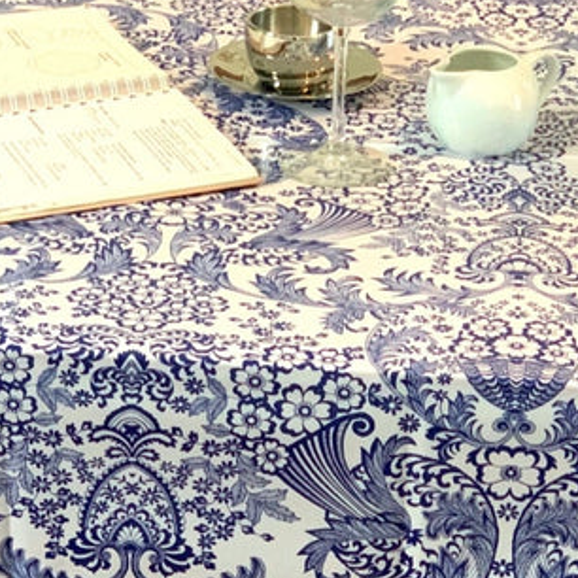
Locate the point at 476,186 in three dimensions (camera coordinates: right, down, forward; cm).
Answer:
(12, -7, 126)

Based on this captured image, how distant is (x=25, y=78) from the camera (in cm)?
137

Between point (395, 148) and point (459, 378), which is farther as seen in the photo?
point (395, 148)

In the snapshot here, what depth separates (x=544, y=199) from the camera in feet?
4.06

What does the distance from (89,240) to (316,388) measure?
0.20m

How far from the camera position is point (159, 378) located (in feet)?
3.37

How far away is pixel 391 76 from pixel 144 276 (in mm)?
400

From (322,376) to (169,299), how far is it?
11cm

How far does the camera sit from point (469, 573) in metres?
1.07

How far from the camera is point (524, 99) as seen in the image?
1289 millimetres

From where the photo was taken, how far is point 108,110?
4.38 ft

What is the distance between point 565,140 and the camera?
1.33 m

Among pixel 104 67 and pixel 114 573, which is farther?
pixel 104 67

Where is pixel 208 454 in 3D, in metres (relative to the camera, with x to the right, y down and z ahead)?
(-0.04, 0.09, 1.05)

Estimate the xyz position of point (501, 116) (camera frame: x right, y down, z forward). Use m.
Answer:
(0.14, -0.12, 1.28)

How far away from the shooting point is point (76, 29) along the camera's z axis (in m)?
1.48

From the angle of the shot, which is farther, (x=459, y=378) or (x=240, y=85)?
(x=240, y=85)

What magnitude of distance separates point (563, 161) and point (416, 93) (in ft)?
0.51

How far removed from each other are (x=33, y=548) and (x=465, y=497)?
246mm

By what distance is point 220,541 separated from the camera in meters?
1.07

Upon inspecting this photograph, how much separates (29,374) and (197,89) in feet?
1.36
